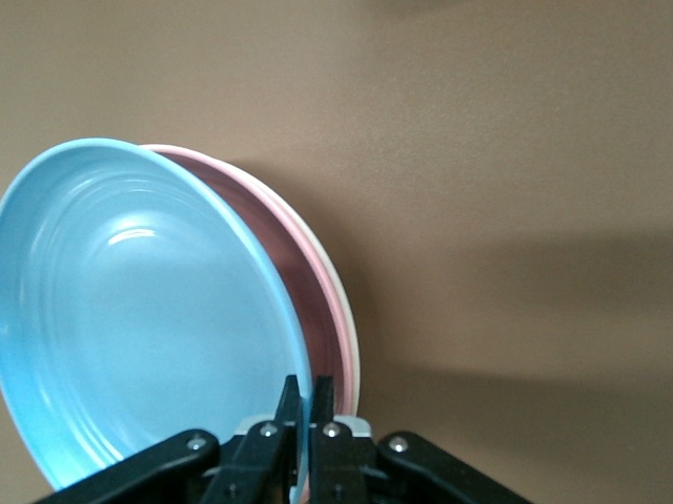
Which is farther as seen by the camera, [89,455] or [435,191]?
[89,455]

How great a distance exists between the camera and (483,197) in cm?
17.4

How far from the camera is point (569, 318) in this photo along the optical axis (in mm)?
167

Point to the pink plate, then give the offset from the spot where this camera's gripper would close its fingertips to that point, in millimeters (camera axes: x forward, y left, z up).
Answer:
[310,295], offset (23, 2, 40)

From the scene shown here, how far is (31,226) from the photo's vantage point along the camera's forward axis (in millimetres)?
186

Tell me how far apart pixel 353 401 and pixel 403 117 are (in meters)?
0.128

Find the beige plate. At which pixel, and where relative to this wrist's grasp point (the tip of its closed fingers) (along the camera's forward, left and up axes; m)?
(328, 264), offset (0.013, -0.006, 0.055)

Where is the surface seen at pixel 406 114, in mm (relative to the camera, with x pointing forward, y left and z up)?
(182, -30, 62)

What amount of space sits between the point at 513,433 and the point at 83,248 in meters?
0.215

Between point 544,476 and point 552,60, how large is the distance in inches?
6.91

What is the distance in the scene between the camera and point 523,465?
7.12 inches

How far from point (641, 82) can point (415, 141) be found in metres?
0.085

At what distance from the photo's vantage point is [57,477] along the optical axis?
0.660ft

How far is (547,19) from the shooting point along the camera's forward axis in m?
0.156

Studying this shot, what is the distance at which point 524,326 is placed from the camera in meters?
0.174

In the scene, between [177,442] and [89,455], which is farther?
[89,455]

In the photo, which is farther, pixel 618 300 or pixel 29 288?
pixel 29 288

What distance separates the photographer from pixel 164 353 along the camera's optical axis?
0.627ft

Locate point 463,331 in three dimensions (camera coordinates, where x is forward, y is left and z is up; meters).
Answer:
(0.184, -0.056, -0.035)

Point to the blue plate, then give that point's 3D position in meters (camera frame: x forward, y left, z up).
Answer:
[147,315], at (0.190, 0.090, -0.029)
